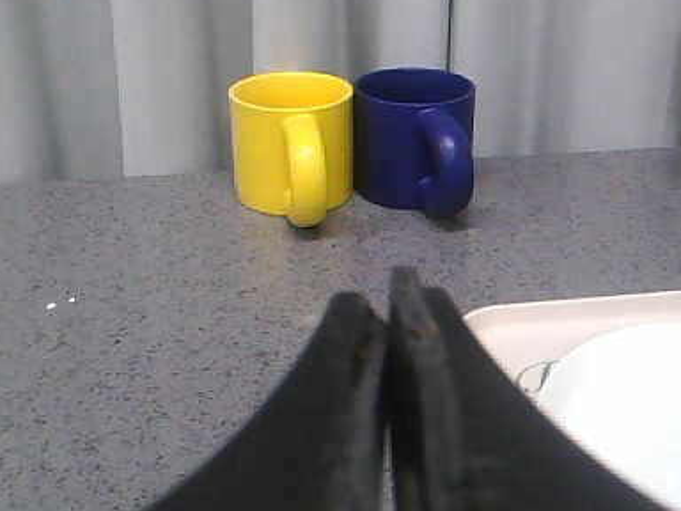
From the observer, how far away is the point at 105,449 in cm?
41.4

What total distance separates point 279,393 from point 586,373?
0.36m

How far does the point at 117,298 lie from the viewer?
1.731 ft

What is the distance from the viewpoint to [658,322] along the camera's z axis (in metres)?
0.48

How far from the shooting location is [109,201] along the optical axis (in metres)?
0.65

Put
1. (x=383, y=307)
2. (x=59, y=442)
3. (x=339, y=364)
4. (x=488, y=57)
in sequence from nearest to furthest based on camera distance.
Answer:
(x=339, y=364)
(x=59, y=442)
(x=383, y=307)
(x=488, y=57)

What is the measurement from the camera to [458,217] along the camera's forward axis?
23.97 inches

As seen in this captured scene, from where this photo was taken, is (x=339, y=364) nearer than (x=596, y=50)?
Yes

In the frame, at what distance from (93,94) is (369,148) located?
0.767ft

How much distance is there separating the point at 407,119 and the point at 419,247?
8.9cm

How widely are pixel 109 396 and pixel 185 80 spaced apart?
29.8cm

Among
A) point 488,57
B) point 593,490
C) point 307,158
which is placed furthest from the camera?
point 488,57

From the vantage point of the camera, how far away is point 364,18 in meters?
0.66

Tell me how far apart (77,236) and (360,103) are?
21.3cm

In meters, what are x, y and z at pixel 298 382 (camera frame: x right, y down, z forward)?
(-0.004, 0.013, 0.094)

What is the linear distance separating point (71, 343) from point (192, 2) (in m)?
0.28

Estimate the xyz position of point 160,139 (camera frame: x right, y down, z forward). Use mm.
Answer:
(-140, -91, 681)

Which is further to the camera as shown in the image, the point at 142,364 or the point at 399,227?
the point at 399,227

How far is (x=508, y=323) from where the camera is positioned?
18.99 inches

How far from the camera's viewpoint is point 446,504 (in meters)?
0.08

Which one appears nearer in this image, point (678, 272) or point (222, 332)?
point (222, 332)

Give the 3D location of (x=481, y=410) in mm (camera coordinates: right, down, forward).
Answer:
(14, 15, 86)

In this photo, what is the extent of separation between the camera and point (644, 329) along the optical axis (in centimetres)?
44.4
